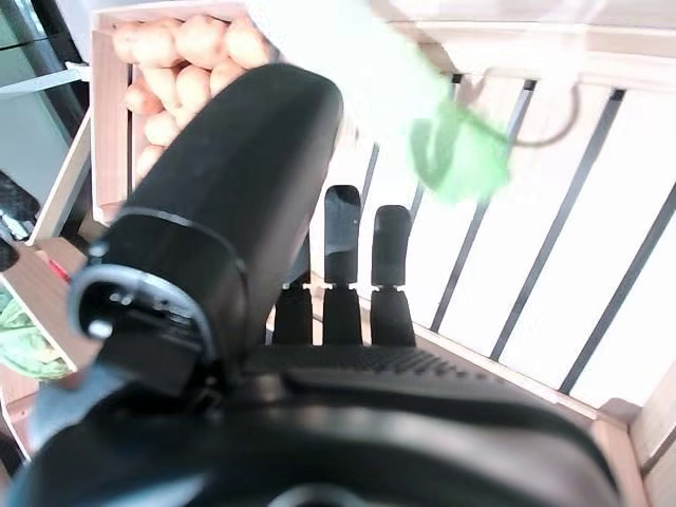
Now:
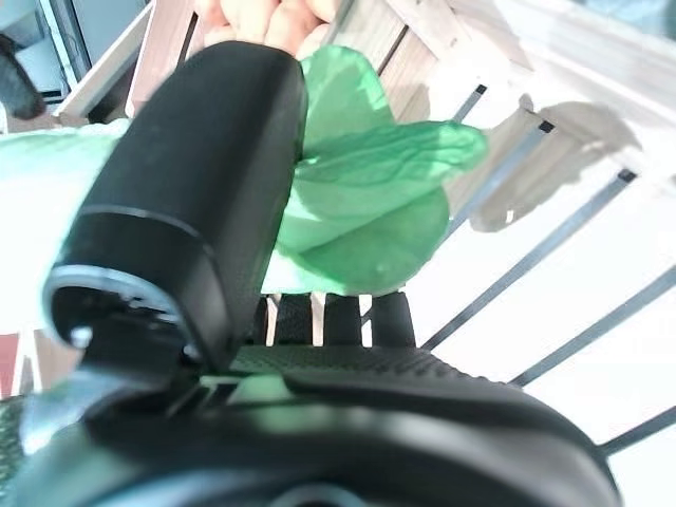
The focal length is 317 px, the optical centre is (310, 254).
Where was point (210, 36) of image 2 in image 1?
[148, 127]
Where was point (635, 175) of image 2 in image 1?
[529, 81]
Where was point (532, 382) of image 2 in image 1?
[539, 266]
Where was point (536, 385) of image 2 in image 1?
[543, 266]
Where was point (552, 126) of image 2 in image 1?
[455, 75]
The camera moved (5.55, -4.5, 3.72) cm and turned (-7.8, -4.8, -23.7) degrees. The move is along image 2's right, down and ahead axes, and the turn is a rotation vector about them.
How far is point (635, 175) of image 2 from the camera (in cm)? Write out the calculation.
Match in image 1: (529, 81)
Lens distortion: small
Corrected for the turn = (529, 81) rotated by (7.8, 4.8, 23.7) degrees = (658, 134)
Shift in y = 134 − 175 = -41 px
Pixels from centre = 134 − 254 = -120 px
Depth = (focal length × move down − pixels from centre × move ahead) / shift = (317 × (-4.5) − (-120) × 3.72) / (-41) = (-1426.5 − (-446.4)) / (-41) = -980.1 / (-41) = 23.9 cm
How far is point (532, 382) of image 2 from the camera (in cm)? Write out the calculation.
Match in image 1: (539, 266)
Lens distortion: small
Corrected for the turn = (539, 266) rotated by (7.8, 4.8, 23.7) degrees = (560, 325)
Shift in y = 325 − 382 = -57 px
Pixels from centre = 325 − 254 = 71 px
Depth = (focal length × move down − pixels from centre × move ahead) / shift = (317 × (-4.5) − 71 × 3.72) / (-57) = (-1426.5 − 264.12) / (-57) = -1690.62 / (-57) = 29.7 cm
